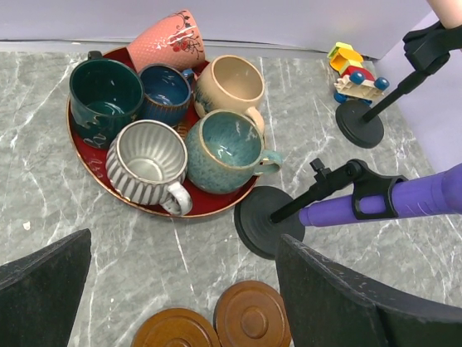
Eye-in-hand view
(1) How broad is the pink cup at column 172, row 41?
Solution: Approximately 68mm
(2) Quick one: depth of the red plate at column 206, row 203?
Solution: Approximately 464mm
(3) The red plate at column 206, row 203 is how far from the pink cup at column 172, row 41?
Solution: Approximately 236mm
